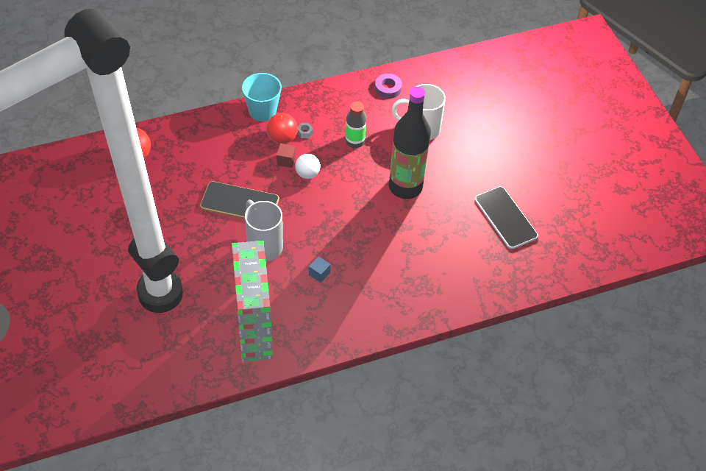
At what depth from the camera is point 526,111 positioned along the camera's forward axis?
8.541 ft

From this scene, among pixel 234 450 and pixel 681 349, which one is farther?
pixel 681 349

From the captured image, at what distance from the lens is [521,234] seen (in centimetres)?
238.4

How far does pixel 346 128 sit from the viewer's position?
2.49 m

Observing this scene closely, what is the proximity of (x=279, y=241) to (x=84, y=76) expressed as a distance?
1.58m

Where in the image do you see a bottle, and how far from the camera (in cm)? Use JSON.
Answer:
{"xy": [356, 125], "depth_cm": 245.4}

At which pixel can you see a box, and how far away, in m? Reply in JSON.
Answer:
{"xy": [252, 300], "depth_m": 2.039}

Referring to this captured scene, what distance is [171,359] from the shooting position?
218.3 cm

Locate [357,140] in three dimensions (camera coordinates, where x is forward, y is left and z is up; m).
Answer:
(2.495, -0.011, 0.214)

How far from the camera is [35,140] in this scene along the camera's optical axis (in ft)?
11.26

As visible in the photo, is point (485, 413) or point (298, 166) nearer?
point (298, 166)

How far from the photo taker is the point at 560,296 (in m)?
2.31

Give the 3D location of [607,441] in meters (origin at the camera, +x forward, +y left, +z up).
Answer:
(2.912, -0.669, -0.542)

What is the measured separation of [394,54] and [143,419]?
6.366ft

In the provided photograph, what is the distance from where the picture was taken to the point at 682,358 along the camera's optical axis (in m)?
3.07

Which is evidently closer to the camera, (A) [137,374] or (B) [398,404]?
(A) [137,374]

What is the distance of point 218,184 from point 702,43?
5.016 feet

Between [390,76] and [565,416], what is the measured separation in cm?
103.4

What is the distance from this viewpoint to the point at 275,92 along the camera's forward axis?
2547mm
